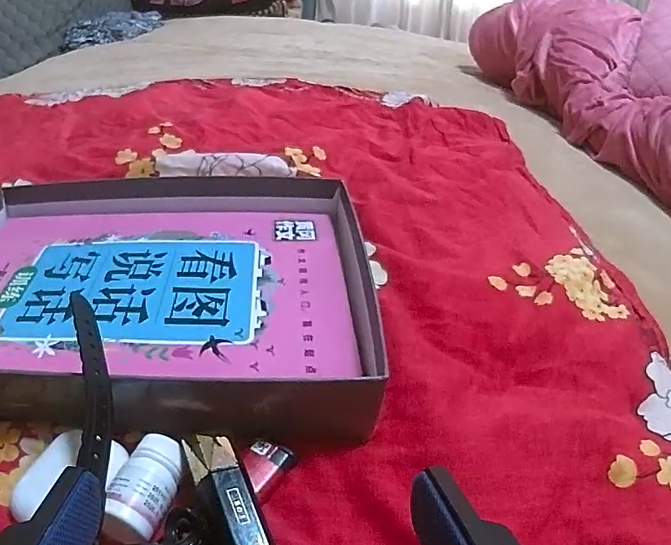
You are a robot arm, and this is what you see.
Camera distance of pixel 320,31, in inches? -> Around 58.3 in.
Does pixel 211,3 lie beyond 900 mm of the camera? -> Yep.
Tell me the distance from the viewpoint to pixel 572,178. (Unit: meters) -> Around 0.629 m.
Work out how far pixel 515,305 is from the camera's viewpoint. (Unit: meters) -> Around 0.339 m.
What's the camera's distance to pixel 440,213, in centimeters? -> Around 45.0 cm.
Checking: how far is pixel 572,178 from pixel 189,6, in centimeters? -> Around 167.8 cm.
